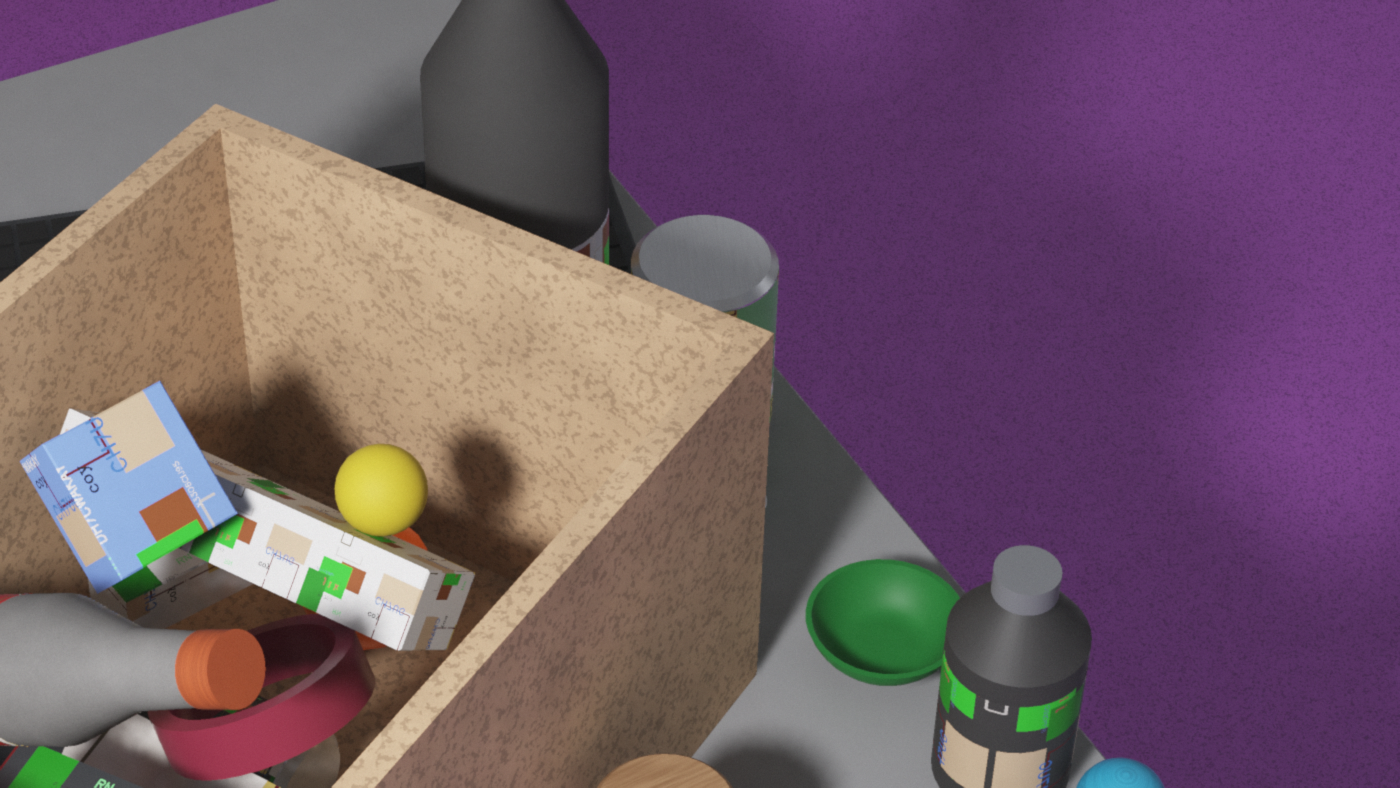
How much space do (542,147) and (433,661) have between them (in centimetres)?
25.5

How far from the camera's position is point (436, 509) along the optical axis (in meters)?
1.435

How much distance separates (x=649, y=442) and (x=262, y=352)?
0.307m

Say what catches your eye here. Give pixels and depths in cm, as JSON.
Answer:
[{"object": "bottle", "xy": [109, 669], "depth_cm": 110.3}]

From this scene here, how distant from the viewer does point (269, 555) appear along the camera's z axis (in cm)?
124.6

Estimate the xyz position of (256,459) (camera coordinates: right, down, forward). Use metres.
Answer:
(-0.226, 0.033, 1.489)

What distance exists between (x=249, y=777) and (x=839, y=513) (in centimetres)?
37.1

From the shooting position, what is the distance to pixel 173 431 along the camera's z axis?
1.222 meters

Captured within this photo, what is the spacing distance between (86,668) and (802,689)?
403 millimetres

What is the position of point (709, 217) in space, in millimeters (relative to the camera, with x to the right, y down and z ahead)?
(5, -89, 1477)

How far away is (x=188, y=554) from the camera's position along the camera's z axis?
133.3 centimetres

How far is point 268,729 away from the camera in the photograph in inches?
46.83

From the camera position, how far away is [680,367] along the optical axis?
4.180 feet

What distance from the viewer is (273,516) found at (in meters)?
1.247

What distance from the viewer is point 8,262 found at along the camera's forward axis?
1582 mm

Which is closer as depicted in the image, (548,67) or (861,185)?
(548,67)

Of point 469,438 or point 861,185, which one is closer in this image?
point 469,438

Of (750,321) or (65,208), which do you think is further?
(65,208)
